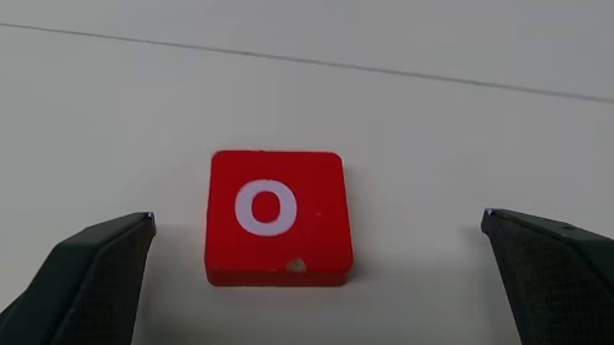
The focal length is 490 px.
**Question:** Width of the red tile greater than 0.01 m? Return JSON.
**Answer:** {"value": true}

